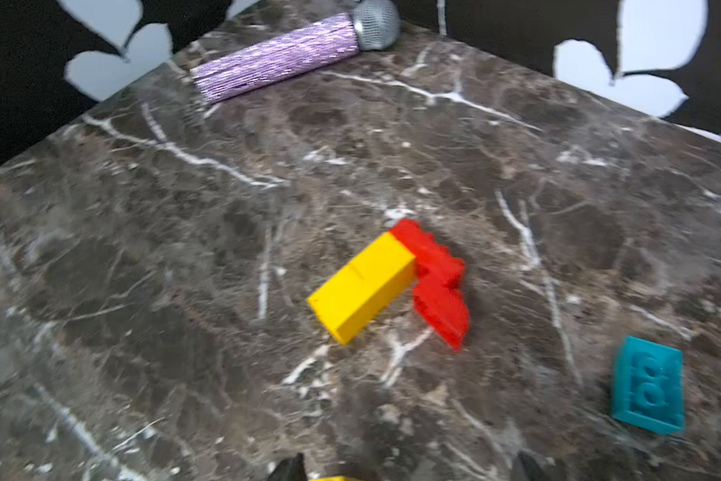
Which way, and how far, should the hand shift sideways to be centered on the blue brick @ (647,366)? It's 15.8 centimeters right.
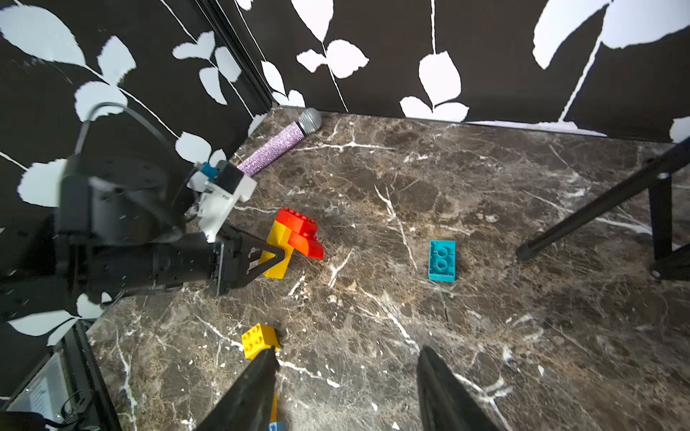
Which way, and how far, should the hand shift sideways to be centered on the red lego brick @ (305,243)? It's 5.3 centimeters left.
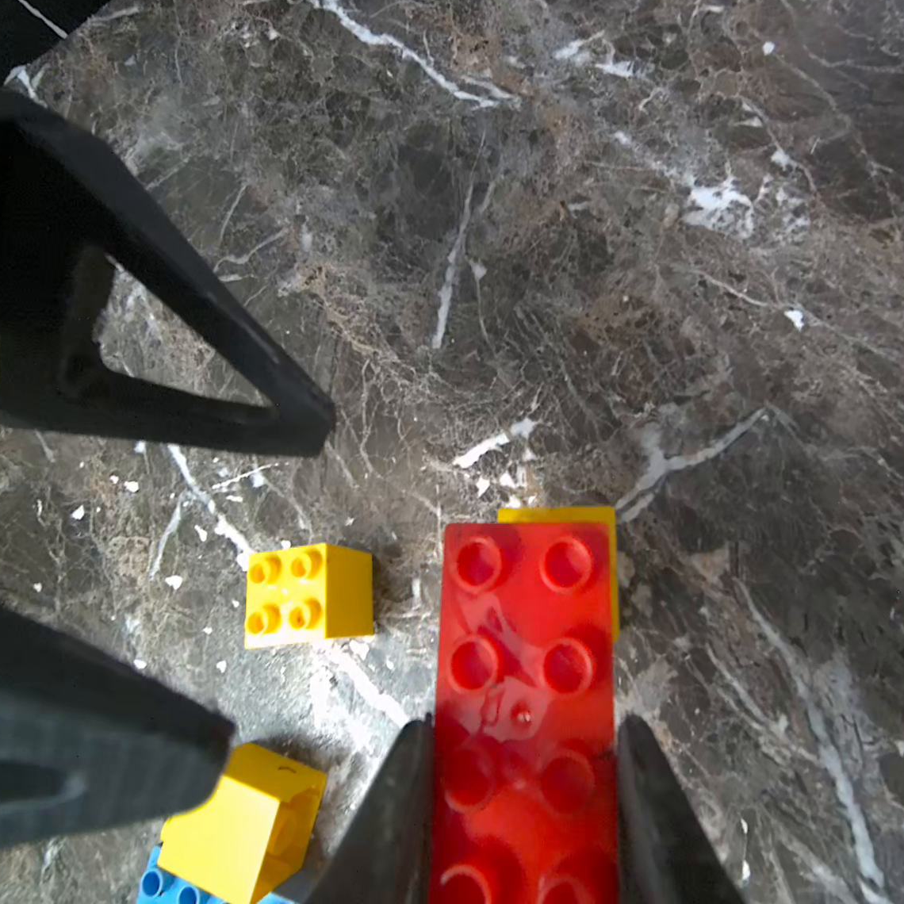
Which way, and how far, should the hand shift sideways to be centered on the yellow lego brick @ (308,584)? It's 7.6 centimeters left.
